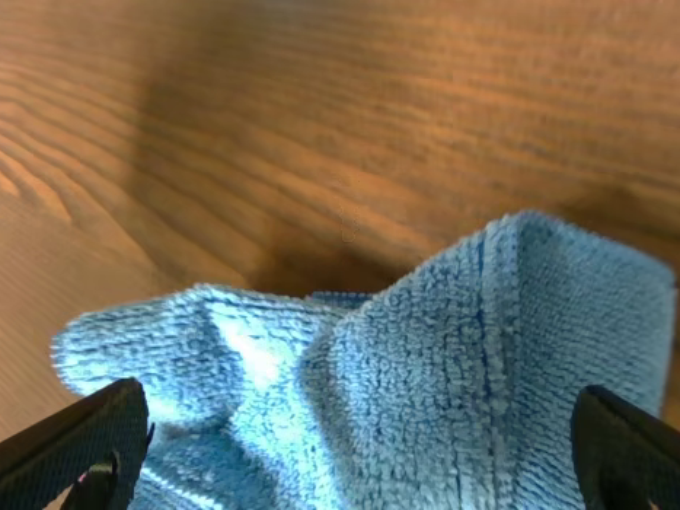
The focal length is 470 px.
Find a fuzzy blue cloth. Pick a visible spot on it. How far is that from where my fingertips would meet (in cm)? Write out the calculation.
Where the fingertips would meet: at (354, 419), depth ≈ 9.5 cm
Fuzzy blue cloth: at (338, 399), depth ≈ 11.9 cm
Forward = object depth - fingertip depth = 11.9 - 9.5 = 2.4 cm
Right of the fingertips ≈ -0.4 cm
Down from the fingertips ≈ 0.4 cm
Total distance = √(forward² + right² + down²) = √(2.4² + (-0.4)² + 0.4²) = 2.5 cm
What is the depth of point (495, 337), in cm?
10.5
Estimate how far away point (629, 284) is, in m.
0.12
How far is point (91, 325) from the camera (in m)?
0.14
